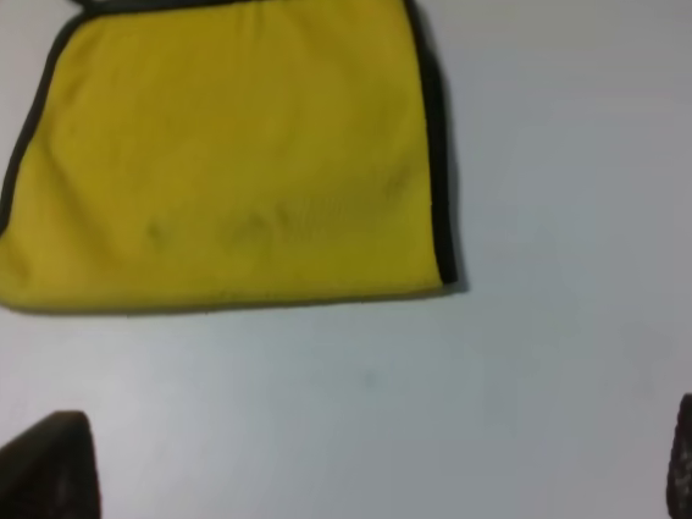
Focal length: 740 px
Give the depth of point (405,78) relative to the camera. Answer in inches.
approx. 19 in

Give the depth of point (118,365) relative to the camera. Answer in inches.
approx. 17 in

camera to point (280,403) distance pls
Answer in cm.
approx. 40 cm

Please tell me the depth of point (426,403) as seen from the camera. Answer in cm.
approx. 39 cm

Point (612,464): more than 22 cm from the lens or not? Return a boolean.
true

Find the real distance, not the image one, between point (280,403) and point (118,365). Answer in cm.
approx. 10 cm

